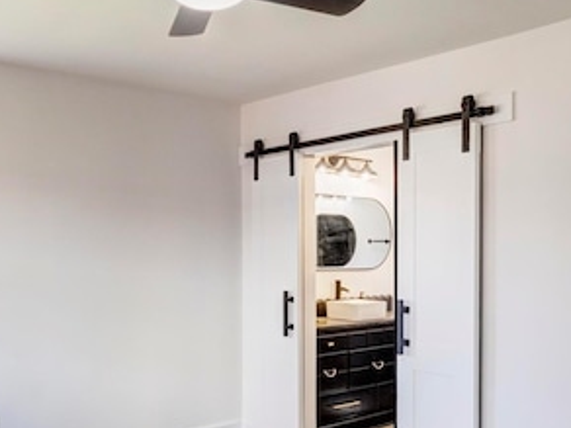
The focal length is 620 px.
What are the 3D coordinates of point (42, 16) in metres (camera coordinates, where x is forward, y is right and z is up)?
(2.85, -1.14, 0.91)

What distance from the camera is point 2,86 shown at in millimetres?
3536

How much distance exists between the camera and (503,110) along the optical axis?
333cm

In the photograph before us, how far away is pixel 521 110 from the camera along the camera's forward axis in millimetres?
3270

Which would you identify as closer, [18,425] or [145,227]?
[18,425]

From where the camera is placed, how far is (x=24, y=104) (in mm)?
3614

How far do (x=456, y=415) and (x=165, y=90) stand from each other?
2740mm

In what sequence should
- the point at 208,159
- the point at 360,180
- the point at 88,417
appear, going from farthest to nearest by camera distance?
the point at 360,180 → the point at 208,159 → the point at 88,417

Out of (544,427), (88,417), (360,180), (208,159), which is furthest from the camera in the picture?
(360,180)

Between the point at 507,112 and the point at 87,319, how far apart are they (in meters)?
2.67

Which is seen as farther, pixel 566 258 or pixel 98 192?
pixel 98 192

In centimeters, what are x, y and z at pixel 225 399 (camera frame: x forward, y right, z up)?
(451, -45, -139)

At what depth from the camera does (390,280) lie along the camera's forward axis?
228 inches

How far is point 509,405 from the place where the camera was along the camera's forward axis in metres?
3.19

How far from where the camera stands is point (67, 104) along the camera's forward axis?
12.5ft

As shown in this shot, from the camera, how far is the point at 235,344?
460 centimetres

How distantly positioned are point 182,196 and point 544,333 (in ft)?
7.99

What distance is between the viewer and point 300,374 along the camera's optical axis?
167 inches

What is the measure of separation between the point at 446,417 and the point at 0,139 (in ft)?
9.71

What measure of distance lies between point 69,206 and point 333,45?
183 centimetres

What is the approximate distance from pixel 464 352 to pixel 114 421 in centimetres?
222

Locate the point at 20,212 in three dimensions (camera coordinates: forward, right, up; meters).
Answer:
(3.54, -1.59, 0.01)
